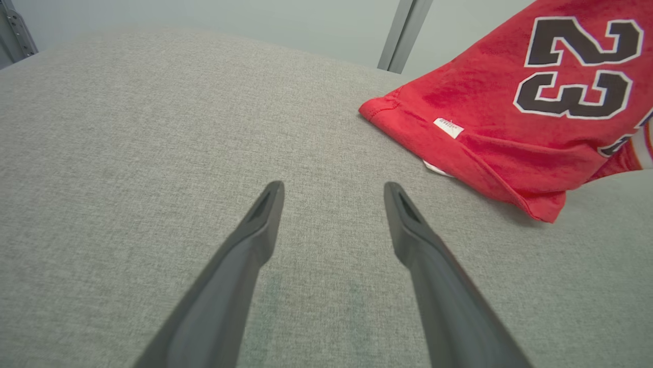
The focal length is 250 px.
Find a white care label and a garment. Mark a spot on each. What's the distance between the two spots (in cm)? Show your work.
White care label: at (452, 129), depth ≈ 24.1 cm
Garment: at (522, 118), depth ≈ 22.1 cm
Gap across the image ≈ 5.6 cm
Depth gap = 24.1 − 22.1 = 2.0 cm
Distance = √(gap across the image² + depth gap²) = √(5.6² + 2.0²) = 5.9 cm
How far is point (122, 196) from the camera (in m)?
0.151
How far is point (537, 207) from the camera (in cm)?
20.7
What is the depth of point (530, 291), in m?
0.171
